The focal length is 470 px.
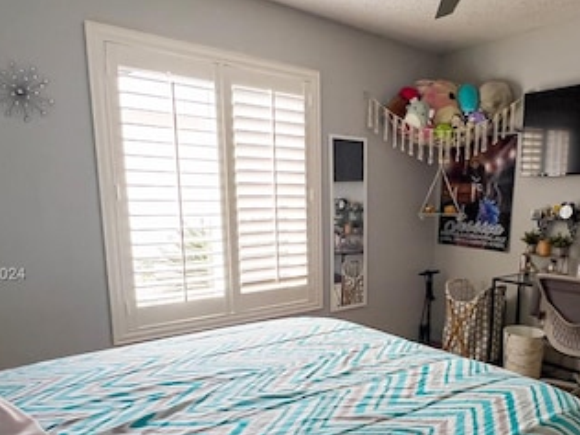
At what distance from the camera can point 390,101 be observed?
3.65 m

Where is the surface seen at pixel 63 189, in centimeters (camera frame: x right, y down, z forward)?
(-105, -10, 258)

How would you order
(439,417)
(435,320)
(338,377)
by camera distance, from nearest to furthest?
(439,417) → (338,377) → (435,320)

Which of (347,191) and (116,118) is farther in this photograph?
(347,191)

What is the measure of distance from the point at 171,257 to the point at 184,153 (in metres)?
0.59

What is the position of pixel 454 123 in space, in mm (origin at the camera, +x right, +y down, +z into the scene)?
(1239, -676, 3418)

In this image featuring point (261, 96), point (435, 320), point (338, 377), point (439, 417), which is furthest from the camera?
point (435, 320)

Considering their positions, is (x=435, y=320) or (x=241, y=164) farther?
(x=435, y=320)

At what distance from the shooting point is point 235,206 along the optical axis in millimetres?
3016

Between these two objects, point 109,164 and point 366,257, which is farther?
point 366,257

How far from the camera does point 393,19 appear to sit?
3.23 meters

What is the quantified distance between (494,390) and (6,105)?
2.39 meters

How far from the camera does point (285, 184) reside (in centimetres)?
320

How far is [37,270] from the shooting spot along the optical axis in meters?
2.53

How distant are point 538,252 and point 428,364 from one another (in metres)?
2.04

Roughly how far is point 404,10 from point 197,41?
127 cm

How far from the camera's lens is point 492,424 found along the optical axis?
3.47ft

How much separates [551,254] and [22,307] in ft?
10.2

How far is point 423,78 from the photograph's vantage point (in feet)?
12.6

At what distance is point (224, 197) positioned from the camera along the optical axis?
2.97 meters

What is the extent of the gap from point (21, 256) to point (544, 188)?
10.2 feet

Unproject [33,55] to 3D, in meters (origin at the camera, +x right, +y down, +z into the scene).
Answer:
(-1.11, -0.70, 2.52)

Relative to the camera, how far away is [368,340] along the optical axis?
181cm
